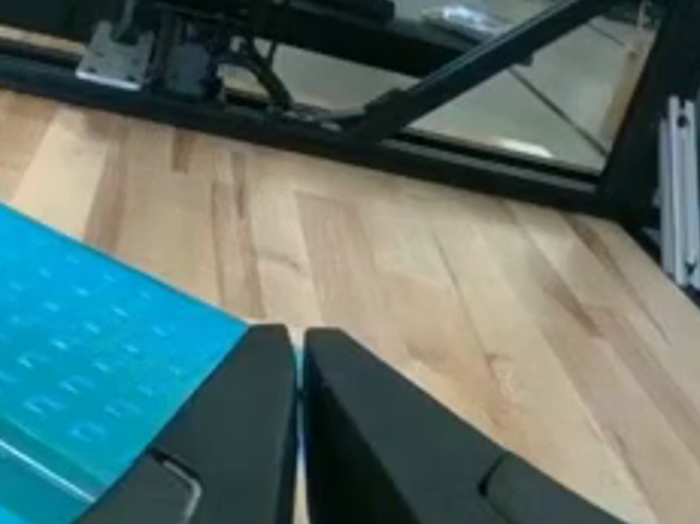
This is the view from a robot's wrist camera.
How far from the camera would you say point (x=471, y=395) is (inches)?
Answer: Point (x=471, y=395) sits about 19.1 inches away.
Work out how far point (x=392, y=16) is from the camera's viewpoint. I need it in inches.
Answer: Approximately 37.2 inches.
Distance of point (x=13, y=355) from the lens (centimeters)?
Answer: 29.0 centimeters.
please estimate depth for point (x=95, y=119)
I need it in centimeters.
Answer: Estimated at 67.2 centimeters.
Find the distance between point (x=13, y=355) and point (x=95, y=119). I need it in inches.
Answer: approx 16.2 inches
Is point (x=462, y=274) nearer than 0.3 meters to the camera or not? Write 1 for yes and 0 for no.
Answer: 0
